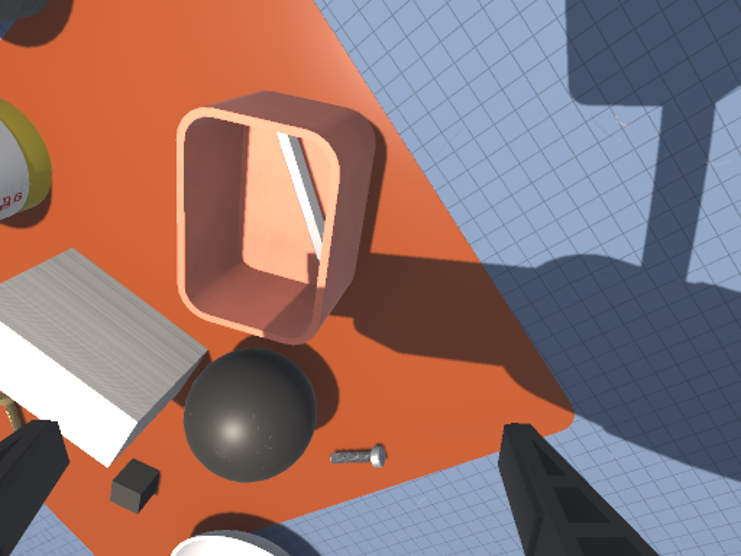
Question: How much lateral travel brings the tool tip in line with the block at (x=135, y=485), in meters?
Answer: Should be 0.13 meters left.

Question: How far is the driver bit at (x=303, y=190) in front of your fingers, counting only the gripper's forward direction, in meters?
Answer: The driver bit at (x=303, y=190): 0.13 meters.

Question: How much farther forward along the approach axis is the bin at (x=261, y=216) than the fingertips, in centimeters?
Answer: Around 15 centimeters to go.

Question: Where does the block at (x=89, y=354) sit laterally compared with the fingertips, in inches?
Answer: Something like 5 inches left.

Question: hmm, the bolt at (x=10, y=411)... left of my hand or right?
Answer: Pretty sure it's left.

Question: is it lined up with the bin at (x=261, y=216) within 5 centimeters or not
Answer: Yes

